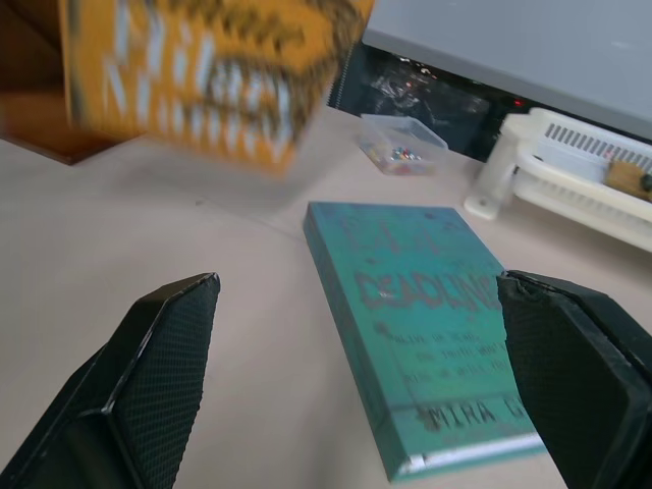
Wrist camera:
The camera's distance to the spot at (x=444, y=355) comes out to 25.7 centimeters.
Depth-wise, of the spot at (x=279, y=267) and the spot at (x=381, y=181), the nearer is the spot at (x=279, y=267).
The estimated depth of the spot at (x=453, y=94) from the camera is 88.1 centimeters.
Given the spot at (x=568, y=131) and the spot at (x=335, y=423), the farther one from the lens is the spot at (x=568, y=131).
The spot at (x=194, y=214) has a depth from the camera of 36.9 centimeters.
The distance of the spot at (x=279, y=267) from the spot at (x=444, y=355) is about 14.8 centimeters.
